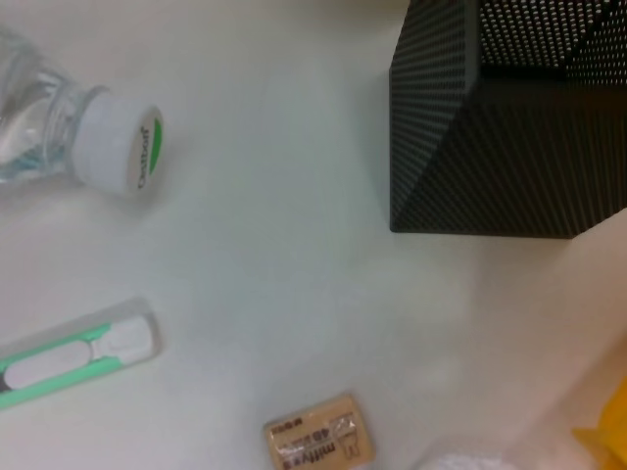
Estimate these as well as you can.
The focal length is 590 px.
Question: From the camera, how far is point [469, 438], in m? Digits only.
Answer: 0.21

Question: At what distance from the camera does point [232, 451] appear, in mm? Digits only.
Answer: 201

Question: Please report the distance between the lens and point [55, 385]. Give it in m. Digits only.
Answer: 0.20

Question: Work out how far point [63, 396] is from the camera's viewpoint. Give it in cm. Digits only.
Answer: 20

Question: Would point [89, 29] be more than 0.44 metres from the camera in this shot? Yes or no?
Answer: No

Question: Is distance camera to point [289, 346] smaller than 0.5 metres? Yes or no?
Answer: Yes

